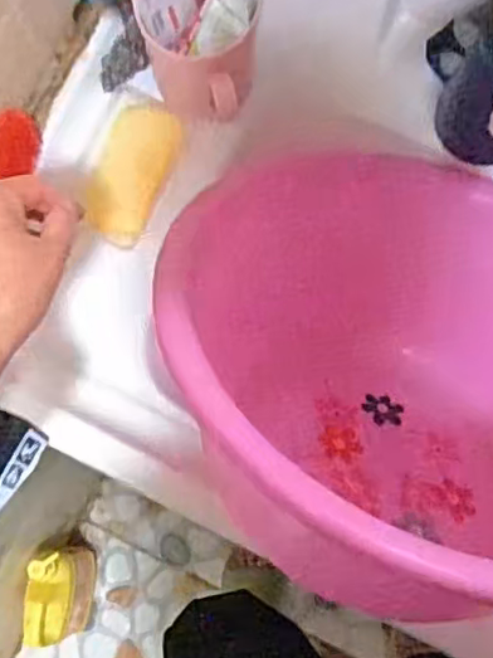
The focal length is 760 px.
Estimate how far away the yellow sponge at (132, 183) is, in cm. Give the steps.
Opposite edges: (161, 104), (99, 236)
Physical span ≈ 11.8 cm
Apparent span = √((161 - 99)² + (236 - 104)²) = 146 px
Depth = focal length × physical span / apparent span = 760 × 11.8 / 146 = 61.4 cm
